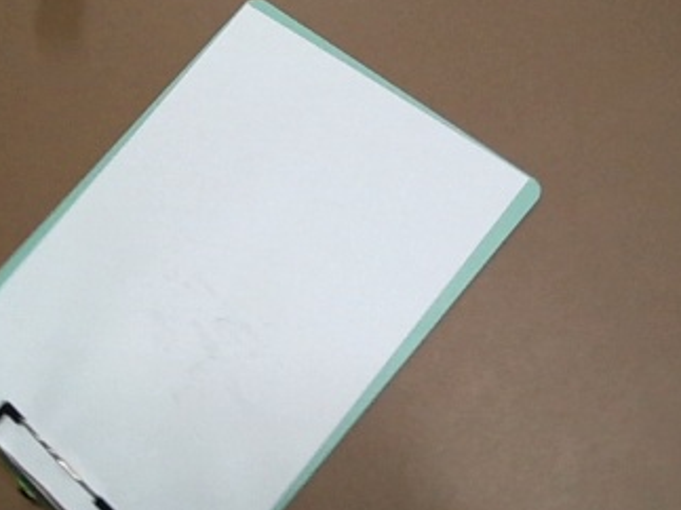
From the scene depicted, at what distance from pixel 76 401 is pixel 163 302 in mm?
73

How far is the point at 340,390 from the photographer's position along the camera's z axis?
43.1 cm

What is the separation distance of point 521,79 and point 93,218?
0.869ft

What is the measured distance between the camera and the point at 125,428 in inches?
17.30

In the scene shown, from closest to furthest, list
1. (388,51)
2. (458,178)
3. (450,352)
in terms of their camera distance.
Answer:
(450,352) → (458,178) → (388,51)

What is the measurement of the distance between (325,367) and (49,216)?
7.72 inches

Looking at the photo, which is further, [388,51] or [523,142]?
[388,51]

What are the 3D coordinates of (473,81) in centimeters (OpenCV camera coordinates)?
(7.7, -10.1, 48.0)

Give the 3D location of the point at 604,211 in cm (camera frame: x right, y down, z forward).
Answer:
(14.1, -2.3, 44.5)

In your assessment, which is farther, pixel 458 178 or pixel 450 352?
pixel 458 178

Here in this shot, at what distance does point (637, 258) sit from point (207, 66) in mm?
276

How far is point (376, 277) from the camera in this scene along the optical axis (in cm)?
44.9

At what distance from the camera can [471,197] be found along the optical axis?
45.6 centimetres

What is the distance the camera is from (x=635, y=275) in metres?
0.432

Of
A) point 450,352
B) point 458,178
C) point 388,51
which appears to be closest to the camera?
point 450,352

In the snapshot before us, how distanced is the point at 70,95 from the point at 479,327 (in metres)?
0.295

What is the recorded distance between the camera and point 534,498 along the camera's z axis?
404mm

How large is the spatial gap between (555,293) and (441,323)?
0.061 metres

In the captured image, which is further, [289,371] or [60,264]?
[60,264]

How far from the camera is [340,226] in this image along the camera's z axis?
18.14 inches

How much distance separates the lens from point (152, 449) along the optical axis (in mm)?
434

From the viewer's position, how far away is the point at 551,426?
41.4cm

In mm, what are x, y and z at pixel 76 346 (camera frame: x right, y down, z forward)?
(-151, 52, 459)
